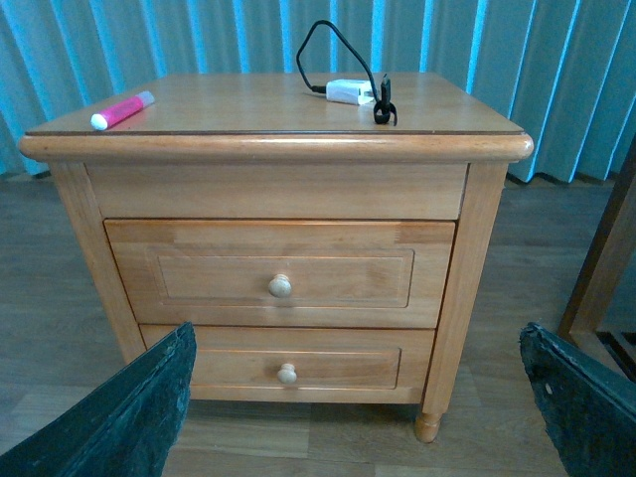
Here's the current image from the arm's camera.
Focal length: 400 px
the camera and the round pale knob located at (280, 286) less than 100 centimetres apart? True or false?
true
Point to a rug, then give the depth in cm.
rug not visible
